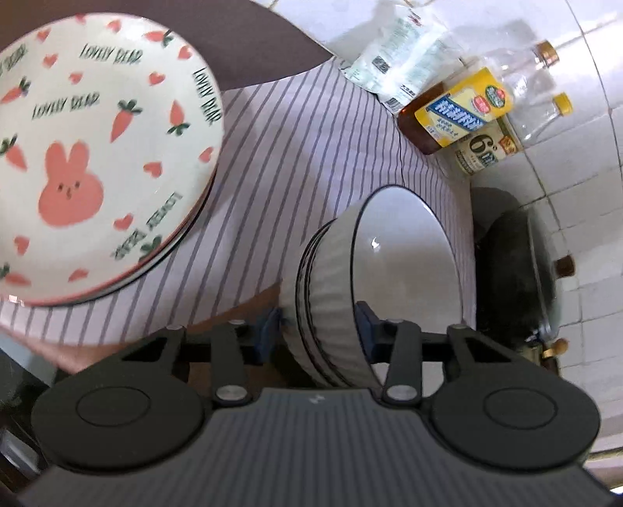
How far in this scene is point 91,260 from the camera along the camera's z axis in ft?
0.369

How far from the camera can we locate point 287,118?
0.261m

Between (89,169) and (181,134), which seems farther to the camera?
(181,134)

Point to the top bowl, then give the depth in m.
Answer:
[405, 250], 0.184 m

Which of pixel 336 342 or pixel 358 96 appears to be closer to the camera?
pixel 336 342

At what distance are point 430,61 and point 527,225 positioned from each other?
291 millimetres

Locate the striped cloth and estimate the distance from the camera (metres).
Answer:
(273,164), 0.239 metres

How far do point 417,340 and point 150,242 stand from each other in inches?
4.81

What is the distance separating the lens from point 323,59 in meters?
0.323

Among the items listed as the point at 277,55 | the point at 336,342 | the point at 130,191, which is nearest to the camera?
the point at 336,342

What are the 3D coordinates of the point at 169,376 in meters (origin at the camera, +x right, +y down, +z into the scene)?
(-0.038, 0.033, 0.063)

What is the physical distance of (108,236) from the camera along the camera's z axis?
0.409 ft

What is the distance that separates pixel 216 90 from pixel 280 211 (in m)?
0.108

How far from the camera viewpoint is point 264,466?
4.1cm

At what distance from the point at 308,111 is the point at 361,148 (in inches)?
2.93

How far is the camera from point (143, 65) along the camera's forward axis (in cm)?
15.0

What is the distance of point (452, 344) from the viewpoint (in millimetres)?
80

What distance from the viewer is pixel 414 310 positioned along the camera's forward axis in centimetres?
18.0

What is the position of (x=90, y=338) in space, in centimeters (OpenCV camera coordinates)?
(-13.6, 5.5, 13.1)
